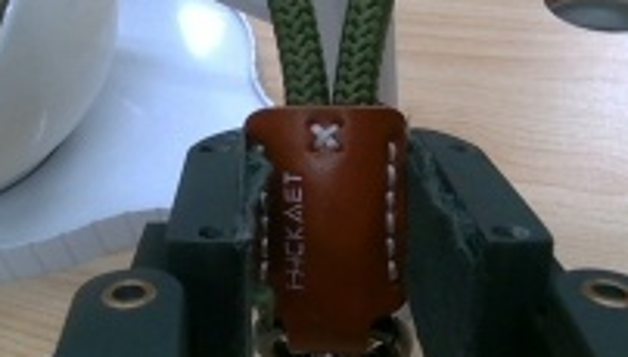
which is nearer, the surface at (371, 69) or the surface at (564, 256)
From the camera's viewpoint, the closer of the surface at (371, 69) and the surface at (564, 256) is the surface at (371, 69).

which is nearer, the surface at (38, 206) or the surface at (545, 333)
From the camera's viewpoint, the closer of the surface at (38, 206) and the surface at (545, 333) is the surface at (545, 333).

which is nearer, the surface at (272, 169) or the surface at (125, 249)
From the camera's viewpoint, the closer of the surface at (272, 169) and the surface at (125, 249) is the surface at (272, 169).

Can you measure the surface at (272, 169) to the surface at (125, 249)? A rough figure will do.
The Euclidean distance from the surface at (272, 169) to the surface at (125, 249) measures 14cm.

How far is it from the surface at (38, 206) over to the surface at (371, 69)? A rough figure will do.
The surface at (38, 206) and the surface at (371, 69) sit about 15cm from each other.

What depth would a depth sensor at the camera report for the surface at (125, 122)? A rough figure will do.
Along the camera's viewing axis, the surface at (125, 122) is 24cm out.

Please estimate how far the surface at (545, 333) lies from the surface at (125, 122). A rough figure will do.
Between the surface at (545, 333) and the surface at (125, 122), the distance is 19cm.

